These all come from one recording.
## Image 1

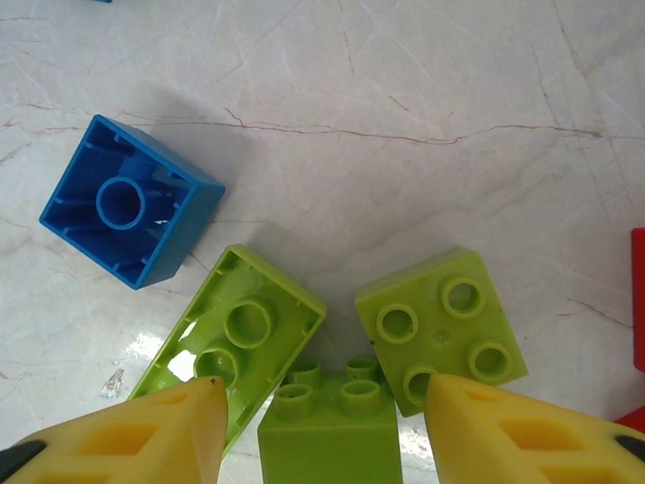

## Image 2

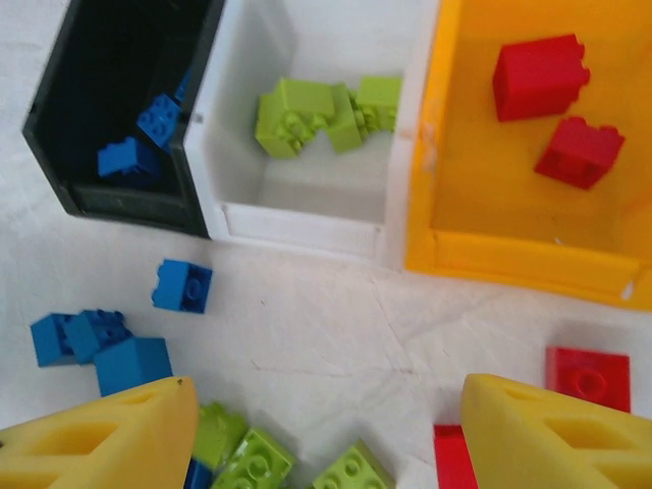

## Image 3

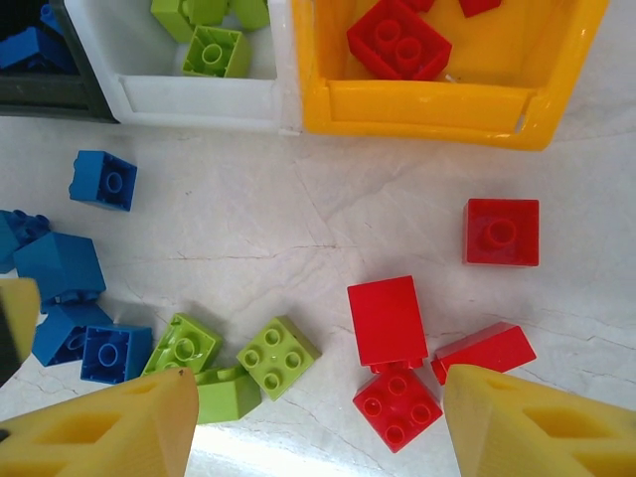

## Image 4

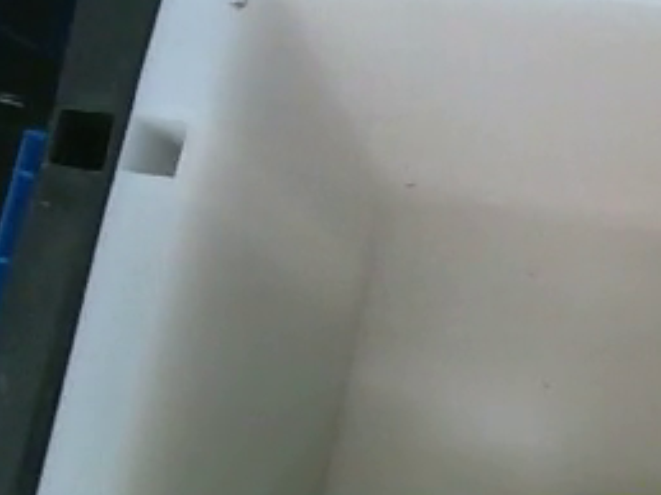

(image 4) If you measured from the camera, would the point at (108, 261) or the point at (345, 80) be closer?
The point at (108, 261)
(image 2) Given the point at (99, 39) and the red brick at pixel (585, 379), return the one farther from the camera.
The point at (99, 39)
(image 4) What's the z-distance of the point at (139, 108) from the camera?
126 mm
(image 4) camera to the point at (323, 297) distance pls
163 mm
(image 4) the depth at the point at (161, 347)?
118 mm
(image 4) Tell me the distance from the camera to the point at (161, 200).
122 mm
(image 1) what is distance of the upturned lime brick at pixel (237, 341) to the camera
108 mm
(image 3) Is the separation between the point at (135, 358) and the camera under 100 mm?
No
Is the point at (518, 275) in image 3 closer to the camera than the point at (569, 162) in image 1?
No
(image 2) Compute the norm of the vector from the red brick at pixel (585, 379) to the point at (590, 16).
202 mm
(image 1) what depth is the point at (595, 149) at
107 mm
